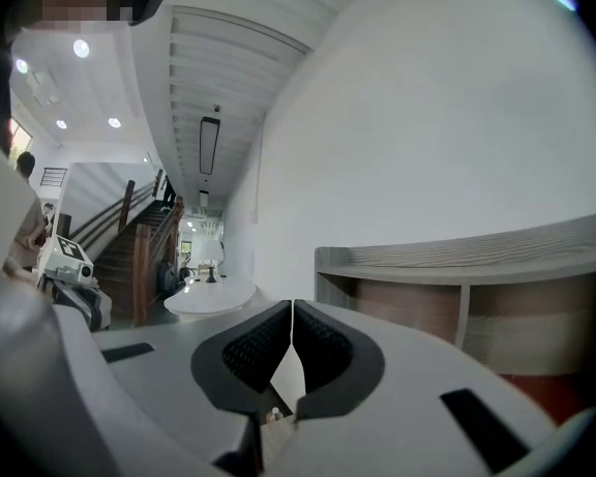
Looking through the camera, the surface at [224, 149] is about 211.6 cm away.
